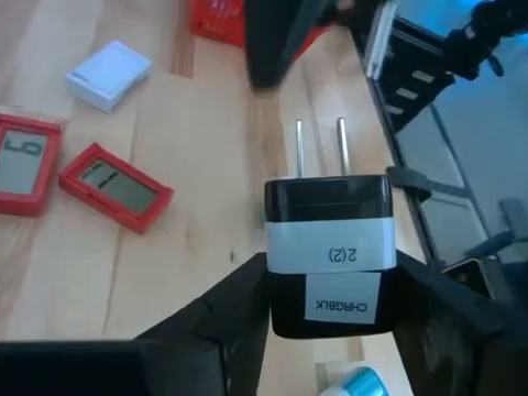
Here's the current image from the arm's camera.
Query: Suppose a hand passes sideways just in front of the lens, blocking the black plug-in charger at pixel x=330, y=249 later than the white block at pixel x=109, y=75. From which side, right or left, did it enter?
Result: Left
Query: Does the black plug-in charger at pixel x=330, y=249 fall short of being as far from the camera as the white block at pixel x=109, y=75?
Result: Yes
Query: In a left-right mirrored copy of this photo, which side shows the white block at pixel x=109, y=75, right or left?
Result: Right
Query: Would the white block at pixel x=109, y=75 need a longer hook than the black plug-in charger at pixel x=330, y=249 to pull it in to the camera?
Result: Yes
